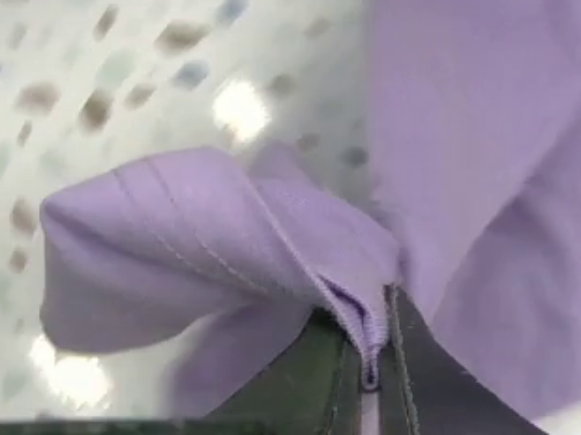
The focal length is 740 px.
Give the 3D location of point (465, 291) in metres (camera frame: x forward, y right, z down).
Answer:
(0.398, 0.096, 0.041)

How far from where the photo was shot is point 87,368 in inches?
15.76

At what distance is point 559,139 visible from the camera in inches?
16.41

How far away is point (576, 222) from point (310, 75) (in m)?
0.178

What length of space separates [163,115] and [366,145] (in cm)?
11.8

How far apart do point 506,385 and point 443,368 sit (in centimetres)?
31.2

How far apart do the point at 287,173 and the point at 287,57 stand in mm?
75

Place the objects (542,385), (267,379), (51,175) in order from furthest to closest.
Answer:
1. (51,175)
2. (542,385)
3. (267,379)

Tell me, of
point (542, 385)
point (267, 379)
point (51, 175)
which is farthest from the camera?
point (51, 175)

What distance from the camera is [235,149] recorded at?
43.1 centimetres

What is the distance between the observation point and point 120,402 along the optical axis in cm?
39.6

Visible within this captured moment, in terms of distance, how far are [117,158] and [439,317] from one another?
7.92 inches

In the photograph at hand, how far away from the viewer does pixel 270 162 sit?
0.425m

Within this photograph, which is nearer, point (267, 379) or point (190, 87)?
point (267, 379)

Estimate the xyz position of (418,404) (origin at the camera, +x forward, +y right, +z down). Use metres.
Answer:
(0.084, 0.015, 0.022)

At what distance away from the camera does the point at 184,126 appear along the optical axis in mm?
435

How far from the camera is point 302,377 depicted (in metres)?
0.094

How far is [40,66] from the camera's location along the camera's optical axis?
445mm

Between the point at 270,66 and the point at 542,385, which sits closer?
the point at 542,385

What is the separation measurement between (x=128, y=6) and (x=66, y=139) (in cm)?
9.0

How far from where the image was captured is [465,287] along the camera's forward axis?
15.72 inches

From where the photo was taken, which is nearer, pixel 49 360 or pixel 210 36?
pixel 49 360

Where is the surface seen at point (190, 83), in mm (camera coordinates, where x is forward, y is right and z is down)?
(442, -58, -79)
